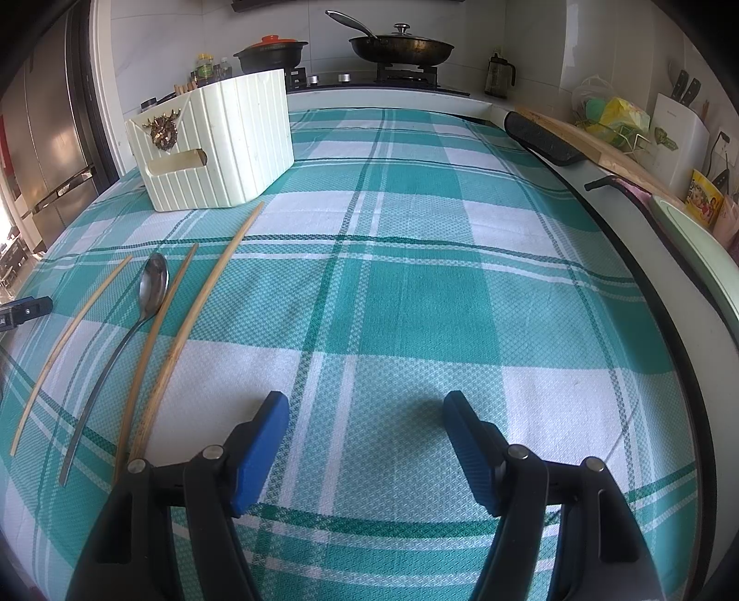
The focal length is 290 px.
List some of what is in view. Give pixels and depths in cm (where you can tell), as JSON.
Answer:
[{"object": "black pot", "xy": [273, 52]}, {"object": "teal checked cloth", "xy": [415, 300], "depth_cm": 16.1}, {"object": "cream ribbed utensil box", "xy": [216, 147], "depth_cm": 18.9}, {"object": "frying pan", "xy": [402, 47]}, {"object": "fridge", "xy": [47, 137]}, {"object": "metal spoon", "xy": [147, 296], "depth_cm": 15.4}]

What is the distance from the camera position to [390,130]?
404mm

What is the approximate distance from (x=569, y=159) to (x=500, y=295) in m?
0.28

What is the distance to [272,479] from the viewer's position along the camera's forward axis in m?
0.10

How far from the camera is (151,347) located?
0.456 feet

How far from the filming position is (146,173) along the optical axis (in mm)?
212

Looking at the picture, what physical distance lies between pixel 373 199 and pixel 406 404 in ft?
0.61

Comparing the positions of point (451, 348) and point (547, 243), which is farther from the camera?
point (547, 243)

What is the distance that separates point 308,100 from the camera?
516 millimetres

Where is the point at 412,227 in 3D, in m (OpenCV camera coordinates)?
(0.037, -0.070, 0.208)

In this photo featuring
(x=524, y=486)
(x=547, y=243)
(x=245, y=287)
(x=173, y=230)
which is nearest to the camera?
(x=524, y=486)

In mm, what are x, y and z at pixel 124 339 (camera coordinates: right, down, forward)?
(-163, 13, 142)

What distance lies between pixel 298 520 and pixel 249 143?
281mm

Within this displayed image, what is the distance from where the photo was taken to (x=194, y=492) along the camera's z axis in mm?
53

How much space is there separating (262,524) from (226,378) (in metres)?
0.07

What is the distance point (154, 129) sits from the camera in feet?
0.55

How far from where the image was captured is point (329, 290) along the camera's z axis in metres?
0.17

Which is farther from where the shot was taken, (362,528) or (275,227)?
(275,227)
